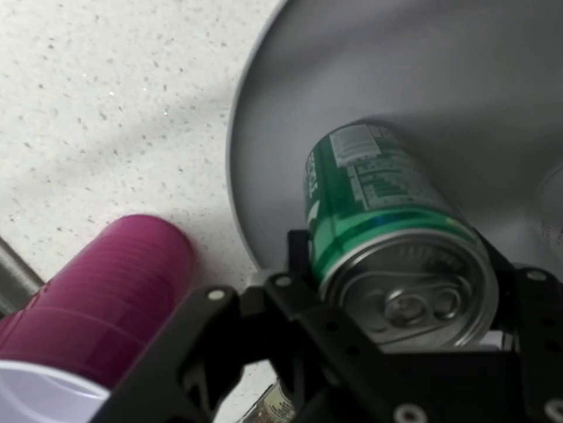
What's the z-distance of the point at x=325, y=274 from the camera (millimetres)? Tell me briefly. Maybe 130 mm.
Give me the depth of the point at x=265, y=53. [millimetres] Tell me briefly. Estimated at 187 mm.
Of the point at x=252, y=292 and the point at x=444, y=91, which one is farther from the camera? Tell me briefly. The point at x=444, y=91, by depth.
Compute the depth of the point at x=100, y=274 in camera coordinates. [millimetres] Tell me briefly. It's roughly 199 mm from the lens.
